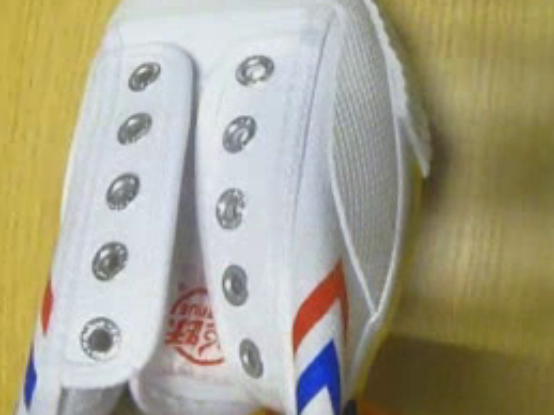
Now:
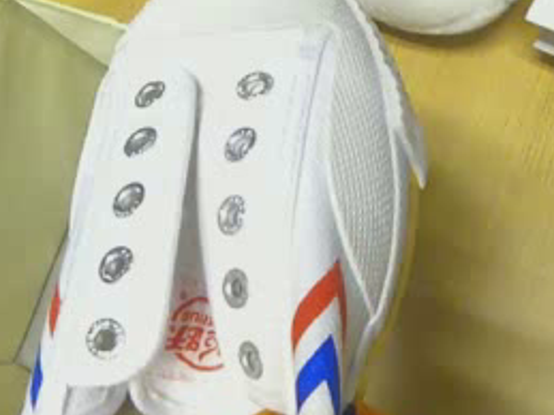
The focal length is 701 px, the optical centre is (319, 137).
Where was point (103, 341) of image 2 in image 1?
moved
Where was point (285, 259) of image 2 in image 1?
moved
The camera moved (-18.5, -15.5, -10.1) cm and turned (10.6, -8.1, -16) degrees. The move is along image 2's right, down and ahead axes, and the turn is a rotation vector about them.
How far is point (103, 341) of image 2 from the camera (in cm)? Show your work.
Match in image 1: it moved, so can't triangulate
Estimated depth ~ 13.8 cm
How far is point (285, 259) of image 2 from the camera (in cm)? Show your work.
Match in image 1: it moved, so can't triangulate
Estimated depth ~ 14.0 cm
